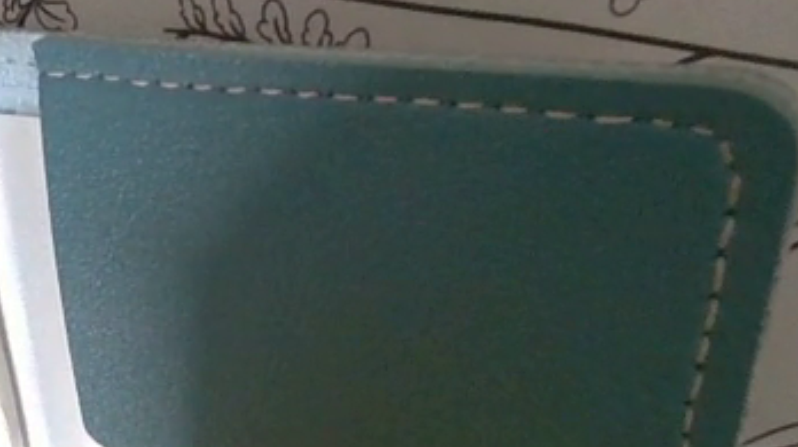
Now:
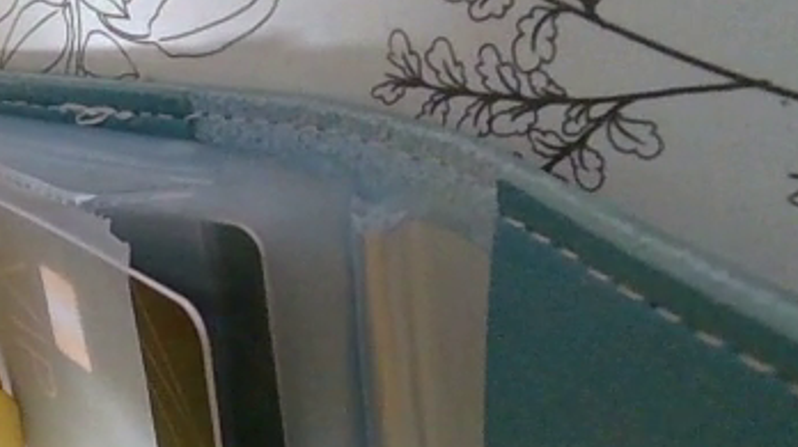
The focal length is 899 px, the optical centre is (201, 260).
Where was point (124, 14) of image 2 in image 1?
out of view
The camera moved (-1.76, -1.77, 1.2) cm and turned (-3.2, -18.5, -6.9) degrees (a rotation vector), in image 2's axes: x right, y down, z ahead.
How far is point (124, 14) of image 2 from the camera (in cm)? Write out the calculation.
Match in image 1: out of view, so can't triangulate
Estimated depth ~ 10.0 cm
